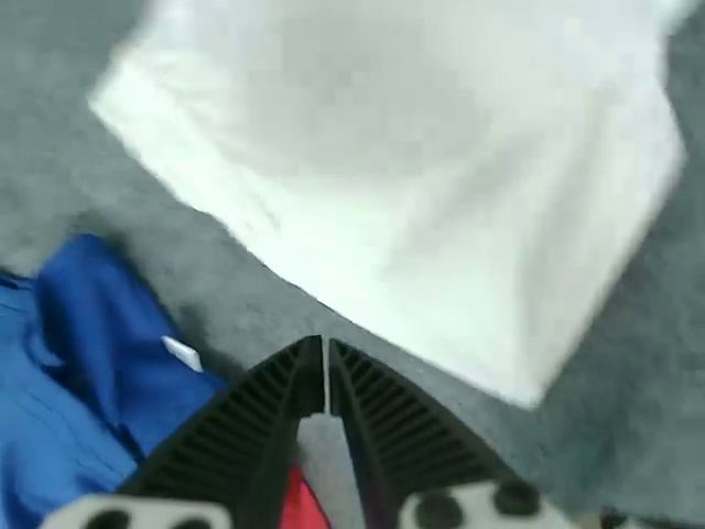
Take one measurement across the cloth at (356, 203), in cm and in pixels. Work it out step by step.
Actual size: about 19.7 cm
Endpoints: (186, 203), (662, 203)
Size in the image = 662 - 186 = 476 px
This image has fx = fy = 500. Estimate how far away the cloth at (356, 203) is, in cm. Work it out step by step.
Distance = focal length * actual size / size in the image = 500 * 19.7 / 476 = 20.7 cm
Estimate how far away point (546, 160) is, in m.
0.197
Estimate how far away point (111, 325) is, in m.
0.211
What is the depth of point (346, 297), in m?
0.221
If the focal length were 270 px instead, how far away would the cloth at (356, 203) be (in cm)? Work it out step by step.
Distance = focal length * actual size / size in the image = 270 * 19.7 / 476 = 11.2 cm
